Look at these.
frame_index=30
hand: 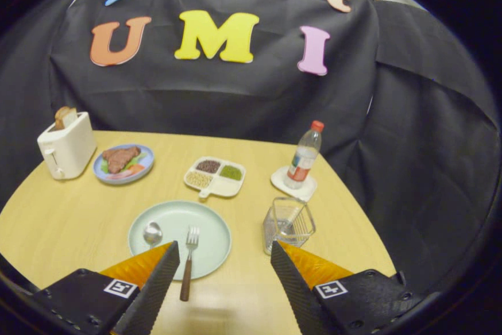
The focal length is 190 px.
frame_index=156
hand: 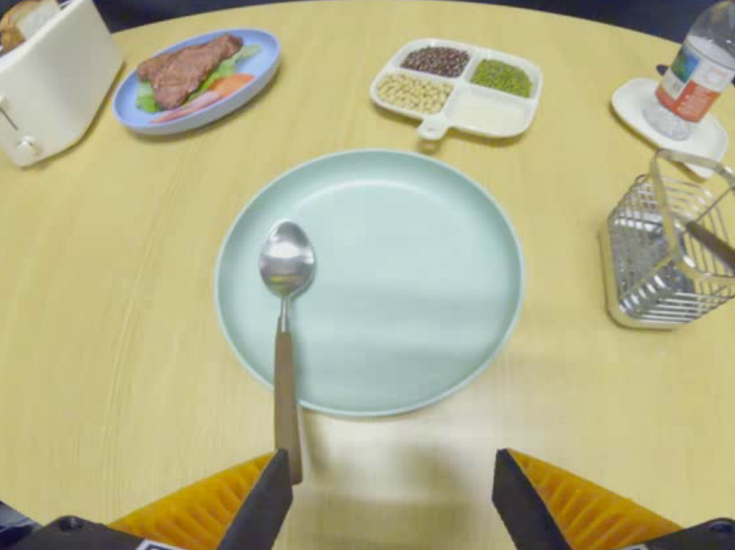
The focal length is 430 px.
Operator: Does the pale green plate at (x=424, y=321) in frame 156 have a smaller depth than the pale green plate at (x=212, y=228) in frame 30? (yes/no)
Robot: yes
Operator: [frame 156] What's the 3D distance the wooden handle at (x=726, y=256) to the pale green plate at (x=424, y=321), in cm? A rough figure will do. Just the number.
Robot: 20
